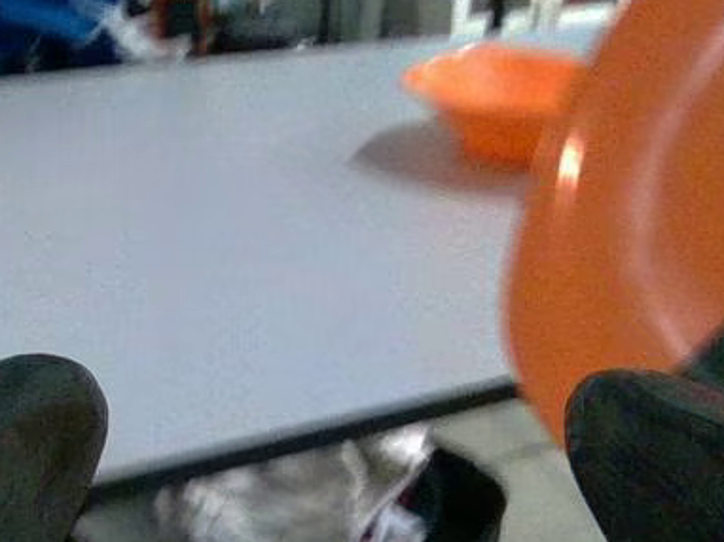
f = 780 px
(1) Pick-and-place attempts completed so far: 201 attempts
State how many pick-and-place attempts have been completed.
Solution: 201 attempts
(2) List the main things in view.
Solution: Table, orange bowl, orange dish, gripper fingers, cloth-like items
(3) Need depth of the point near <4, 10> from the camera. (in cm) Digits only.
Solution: 84.2
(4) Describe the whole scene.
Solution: A pale tabletop with a dark edge fills much of the view, with an orange bowl on it and a larger orange dish close to the camera on the right. Two dark gripper fingers show at the lower left and lower right. Below the table edge are some blurry pale and dark items on the floor, and the background is cluttered and out of focus.
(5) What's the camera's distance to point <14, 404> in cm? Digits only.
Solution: 7.6
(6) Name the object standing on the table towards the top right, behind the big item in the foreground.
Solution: An orange bowl
